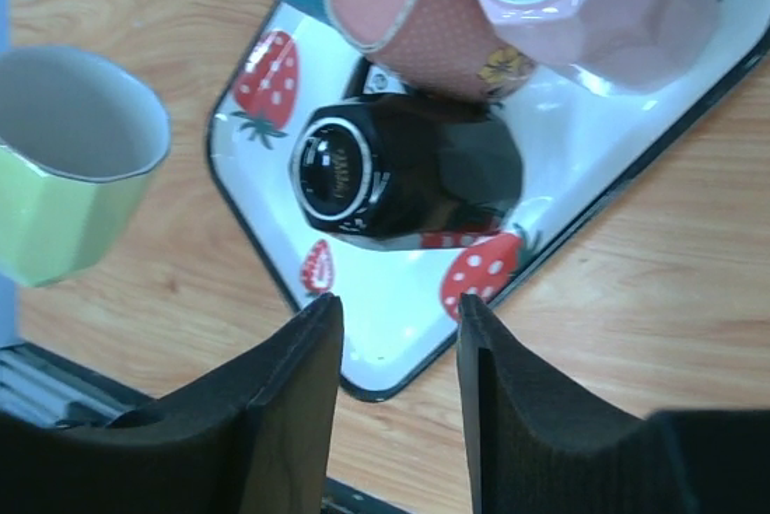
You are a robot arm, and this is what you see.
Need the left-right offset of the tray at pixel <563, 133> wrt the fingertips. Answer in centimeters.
From here, 8.1cm right.
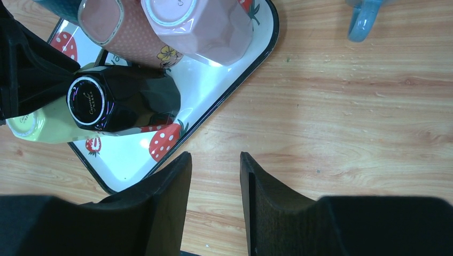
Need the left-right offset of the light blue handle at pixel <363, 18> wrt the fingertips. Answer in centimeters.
From here, 11.6cm right.
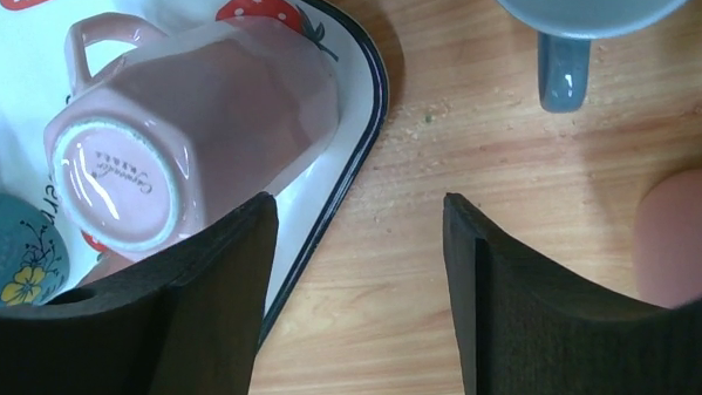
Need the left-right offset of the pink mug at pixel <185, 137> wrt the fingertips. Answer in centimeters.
From here, 5.3cm left.
